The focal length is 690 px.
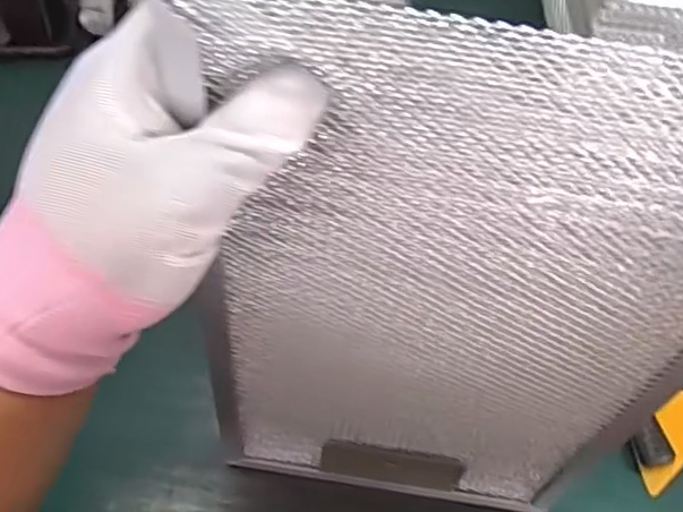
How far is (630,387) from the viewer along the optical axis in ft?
1.003

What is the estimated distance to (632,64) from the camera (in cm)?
21.6

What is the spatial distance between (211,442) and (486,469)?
17.4cm

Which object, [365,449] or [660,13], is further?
[660,13]

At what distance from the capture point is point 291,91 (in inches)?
7.50

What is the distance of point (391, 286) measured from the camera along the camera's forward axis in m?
0.290

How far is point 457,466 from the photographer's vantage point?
16.12 inches

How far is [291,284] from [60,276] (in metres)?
0.101

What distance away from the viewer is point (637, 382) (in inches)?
11.84

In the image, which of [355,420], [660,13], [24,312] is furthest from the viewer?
[660,13]

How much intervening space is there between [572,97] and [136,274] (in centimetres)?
14.7

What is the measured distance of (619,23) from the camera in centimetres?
57.6

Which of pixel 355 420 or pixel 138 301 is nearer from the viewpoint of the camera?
pixel 138 301

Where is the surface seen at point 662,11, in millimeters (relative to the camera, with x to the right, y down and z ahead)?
(259, -197, 567)

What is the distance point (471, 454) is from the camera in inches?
15.80

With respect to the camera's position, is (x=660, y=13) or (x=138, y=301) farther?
(x=660, y=13)

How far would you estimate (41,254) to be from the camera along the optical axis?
0.208 m

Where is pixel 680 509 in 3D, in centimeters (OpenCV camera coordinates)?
(21.9, 16.4, 44.3)

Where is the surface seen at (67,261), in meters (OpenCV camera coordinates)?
(-0.081, 0.002, 0.205)

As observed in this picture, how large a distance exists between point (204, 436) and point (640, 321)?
0.929 ft

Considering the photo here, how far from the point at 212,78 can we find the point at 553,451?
278 millimetres

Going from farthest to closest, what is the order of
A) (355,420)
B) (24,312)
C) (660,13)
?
(660,13)
(355,420)
(24,312)
